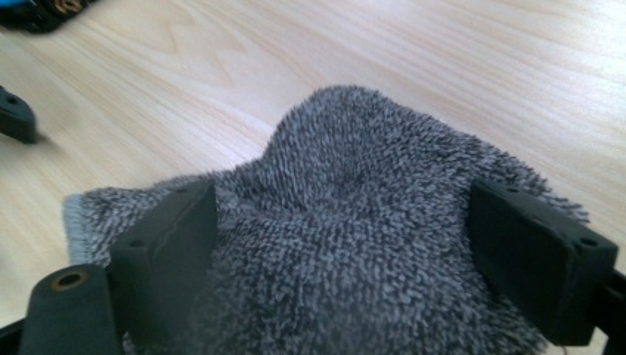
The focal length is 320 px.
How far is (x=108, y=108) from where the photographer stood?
0.512ft

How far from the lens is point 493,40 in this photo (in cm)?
16.5

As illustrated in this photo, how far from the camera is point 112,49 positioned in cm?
17.4

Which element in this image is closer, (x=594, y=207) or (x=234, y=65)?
(x=594, y=207)

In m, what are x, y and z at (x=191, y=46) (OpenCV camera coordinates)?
(-0.065, -0.070, 0.172)

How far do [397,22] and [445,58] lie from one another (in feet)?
0.11

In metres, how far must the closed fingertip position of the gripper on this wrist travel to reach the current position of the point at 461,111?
0.08

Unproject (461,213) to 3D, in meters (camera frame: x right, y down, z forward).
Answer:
(0.042, 0.010, 0.091)

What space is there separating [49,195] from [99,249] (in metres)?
0.07

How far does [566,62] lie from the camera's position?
0.16 m

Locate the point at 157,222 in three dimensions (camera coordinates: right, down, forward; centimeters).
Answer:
(-3.3, 1.0, 6.7)

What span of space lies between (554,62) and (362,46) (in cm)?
9.5

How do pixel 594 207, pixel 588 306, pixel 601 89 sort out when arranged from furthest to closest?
pixel 601 89 > pixel 594 207 > pixel 588 306

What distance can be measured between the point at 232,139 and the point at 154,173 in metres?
0.04

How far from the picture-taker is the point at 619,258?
117 mm

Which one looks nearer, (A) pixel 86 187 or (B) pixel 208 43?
(A) pixel 86 187

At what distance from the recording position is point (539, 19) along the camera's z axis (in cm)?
17.0

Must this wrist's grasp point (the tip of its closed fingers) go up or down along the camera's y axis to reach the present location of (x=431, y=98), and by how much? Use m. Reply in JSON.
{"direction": "up", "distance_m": 0.044}

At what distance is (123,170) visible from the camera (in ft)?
0.46

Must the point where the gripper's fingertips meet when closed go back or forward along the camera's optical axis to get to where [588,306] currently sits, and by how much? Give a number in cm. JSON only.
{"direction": "back", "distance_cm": 5.3}

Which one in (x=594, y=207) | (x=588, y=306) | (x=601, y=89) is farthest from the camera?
(x=601, y=89)

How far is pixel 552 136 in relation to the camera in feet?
0.46

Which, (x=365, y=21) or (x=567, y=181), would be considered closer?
(x=567, y=181)

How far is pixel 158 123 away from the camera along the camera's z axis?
151 millimetres

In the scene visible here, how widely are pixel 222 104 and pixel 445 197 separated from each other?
0.11 m

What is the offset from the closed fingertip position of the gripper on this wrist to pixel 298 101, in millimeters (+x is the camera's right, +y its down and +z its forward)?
(-15, -43, 41)

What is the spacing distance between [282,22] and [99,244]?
0.468ft
